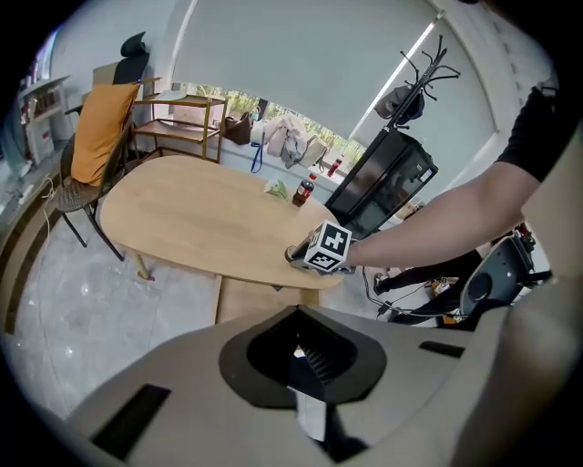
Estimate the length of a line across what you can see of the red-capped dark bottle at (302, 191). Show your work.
Real size ≈ 16.0 cm
Edge pixels: (294, 204), (315, 174)
Size in pixels = √((315 − 294)² + (204 − 174)²) = 37 px
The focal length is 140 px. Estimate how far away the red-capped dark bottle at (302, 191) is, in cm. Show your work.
Distance from the camera = focal length × real size / size in pixels = 140 × 16.0 / 37 = 60.5 cm
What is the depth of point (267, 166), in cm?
115.1
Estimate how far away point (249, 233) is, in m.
0.438
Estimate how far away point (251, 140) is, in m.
1.000
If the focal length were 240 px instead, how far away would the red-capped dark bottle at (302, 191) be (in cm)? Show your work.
Distance from the camera = focal length × real size / size in pixels = 240 × 16.0 / 37 = 103.8 cm
